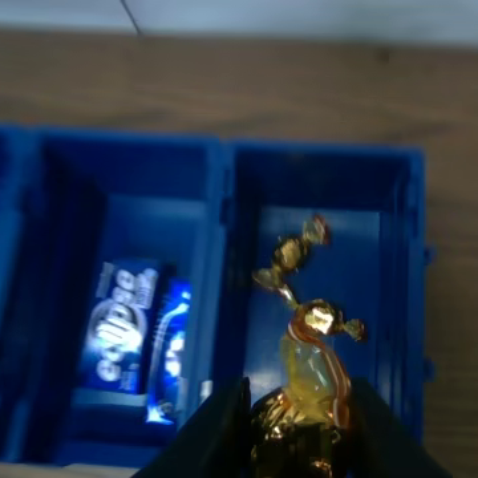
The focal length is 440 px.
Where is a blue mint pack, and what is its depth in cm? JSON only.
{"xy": [122, 304], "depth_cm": 25.3}
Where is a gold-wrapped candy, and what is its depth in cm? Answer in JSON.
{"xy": [291, 252], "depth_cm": 27.5}
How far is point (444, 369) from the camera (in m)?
0.267
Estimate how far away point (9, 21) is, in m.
0.325
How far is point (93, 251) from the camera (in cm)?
27.1
